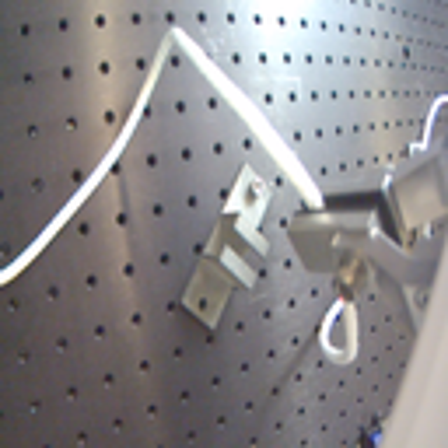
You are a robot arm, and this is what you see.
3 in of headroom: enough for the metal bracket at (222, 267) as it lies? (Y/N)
Y

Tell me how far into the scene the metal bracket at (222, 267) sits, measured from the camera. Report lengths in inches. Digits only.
9.3

